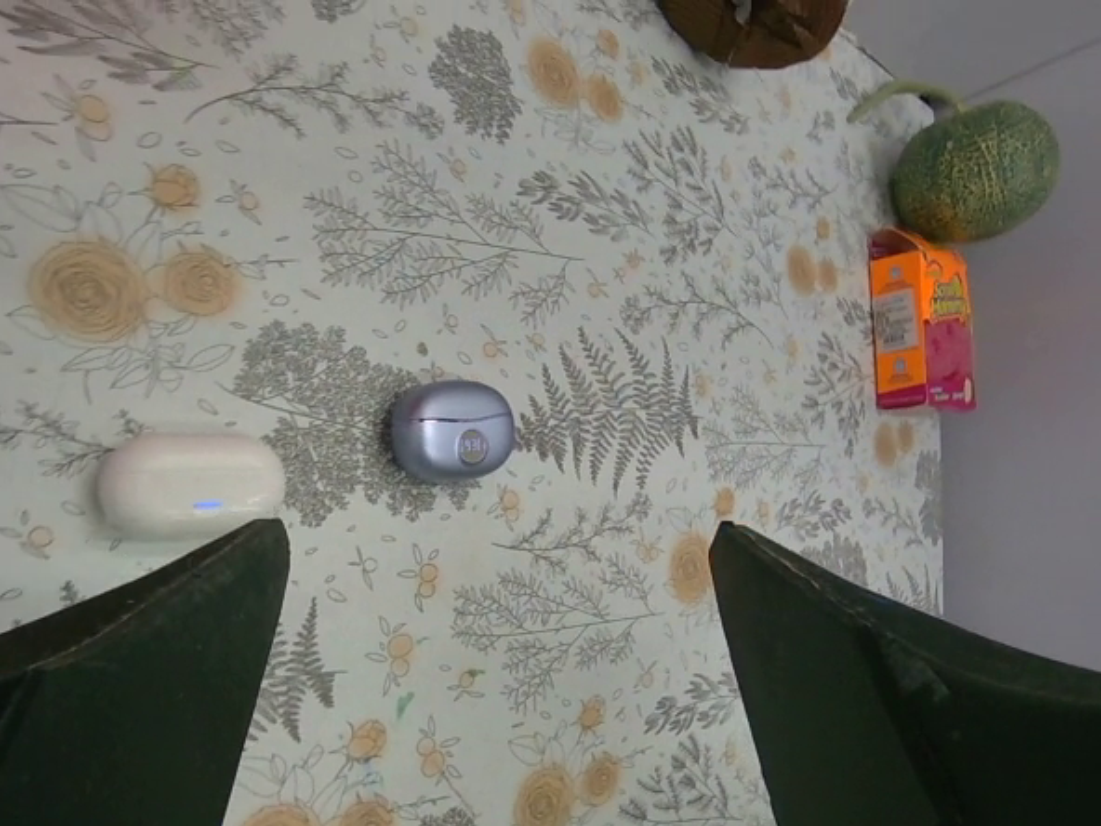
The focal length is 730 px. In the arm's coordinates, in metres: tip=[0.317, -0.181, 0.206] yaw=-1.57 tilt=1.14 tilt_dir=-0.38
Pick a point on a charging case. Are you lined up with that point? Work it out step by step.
Charging case: pixel (190, 484)
Going straight down, the gripper lands at: (212, 542)
Error right in the image ≈ -0.016 m
Error up in the image ≈ 0.021 m
Image right, in the arm's axes = (cos(yaw), sin(yaw)) = (cos(-1.57), sin(-1.57)) = (0.001, -1.000)
Image up, in the arm's axes = (-sin(yaw), cos(yaw)) = (1.000, 0.001)
Move = error right × image right + error up × image up = -0.016 × (0.001, -1.000) + 0.021 × (1.000, 0.001) = (0.021, 0.016) m
New position = tip + move = (0.317, -0.181) + (0.021, 0.016) = (0.338, -0.165) m
Length of the move = √(0.021² + 0.016²) = 0.026 m
Lined up (within 0.02 m)? 0.026 ≥ 0.02, so no
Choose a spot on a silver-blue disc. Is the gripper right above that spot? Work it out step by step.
Silver-blue disc: pixel (452, 430)
Going straight down, the gripper lands at: (212, 542)
Error right in the image ≈ 0.095 m
Error up in the image ≈ 0.053 m
Image right, in the arm's axes = (cos(yaw), sin(yaw)) = (cos(-1.57), sin(-1.57)) = (0.001, -1.000)
Image up, in the arm's axes = (-sin(yaw), cos(yaw)) = (1.000, 0.001)
Move = error right × image right + error up × image up = 0.095 × (0.001, -1.000) + 0.053 × (1.000, 0.001) = (0.053, -0.095) m
New position = tip + move = (0.317, -0.181) + (0.053, -0.095) = (0.370, -0.276) m
Length of the move = √(0.053² + (-0.095)²) = 0.109 m
Lined up (within 0.02 m)? 0.109 ≥ 0.02, so no
